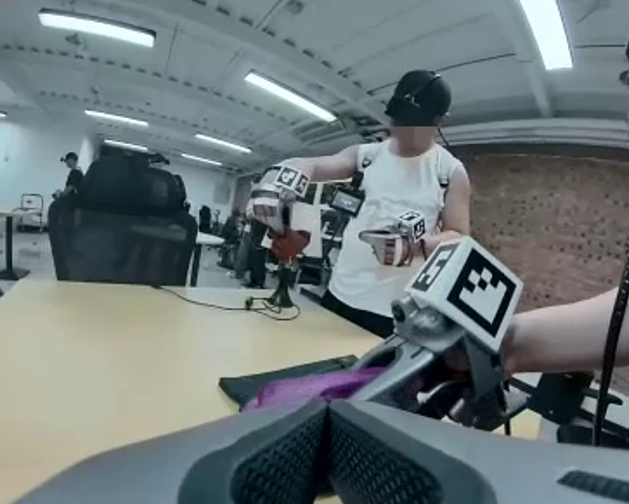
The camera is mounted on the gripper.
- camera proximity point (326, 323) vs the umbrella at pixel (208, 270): umbrella not found
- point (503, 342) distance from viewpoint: 0.187 m
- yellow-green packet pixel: not found
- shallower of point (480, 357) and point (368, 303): point (480, 357)
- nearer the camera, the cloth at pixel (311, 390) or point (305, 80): the cloth at pixel (311, 390)
